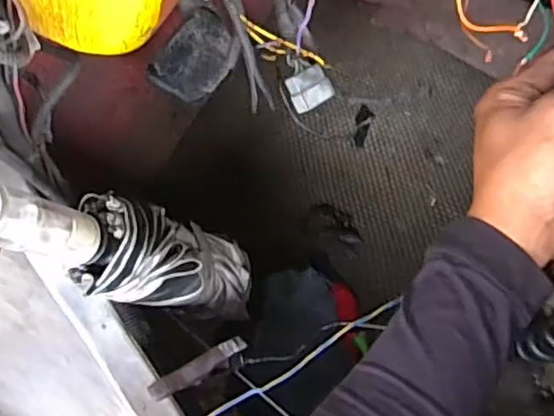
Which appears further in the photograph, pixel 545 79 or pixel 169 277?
pixel 169 277

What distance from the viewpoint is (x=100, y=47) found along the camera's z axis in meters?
0.291

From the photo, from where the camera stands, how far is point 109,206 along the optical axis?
1.273 ft

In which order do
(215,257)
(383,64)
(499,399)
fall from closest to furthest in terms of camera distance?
1. (215,257)
2. (499,399)
3. (383,64)

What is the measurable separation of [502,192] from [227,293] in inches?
9.94

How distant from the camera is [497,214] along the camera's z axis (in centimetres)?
33.3

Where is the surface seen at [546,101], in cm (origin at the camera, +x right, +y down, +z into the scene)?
(14.6, -5.7, 33.4)

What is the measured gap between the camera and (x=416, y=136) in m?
0.737

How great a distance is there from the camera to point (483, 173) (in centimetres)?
34.8

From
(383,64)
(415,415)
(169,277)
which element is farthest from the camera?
(383,64)

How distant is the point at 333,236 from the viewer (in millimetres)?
667

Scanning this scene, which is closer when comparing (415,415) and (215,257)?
(415,415)

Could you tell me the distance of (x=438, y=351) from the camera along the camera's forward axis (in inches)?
12.42

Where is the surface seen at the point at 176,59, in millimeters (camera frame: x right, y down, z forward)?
(-88, -130, 536)

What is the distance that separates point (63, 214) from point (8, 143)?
72 mm

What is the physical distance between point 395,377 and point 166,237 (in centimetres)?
18.4

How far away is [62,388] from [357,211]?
371 millimetres

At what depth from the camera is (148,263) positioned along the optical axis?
40.0cm

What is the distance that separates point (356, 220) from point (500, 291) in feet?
1.182

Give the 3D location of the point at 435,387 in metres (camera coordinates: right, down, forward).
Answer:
(0.080, 0.091, 0.312)

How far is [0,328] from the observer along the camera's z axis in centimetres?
66.9

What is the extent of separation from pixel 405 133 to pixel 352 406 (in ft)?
1.572

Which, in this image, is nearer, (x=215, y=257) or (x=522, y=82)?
(x=522, y=82)
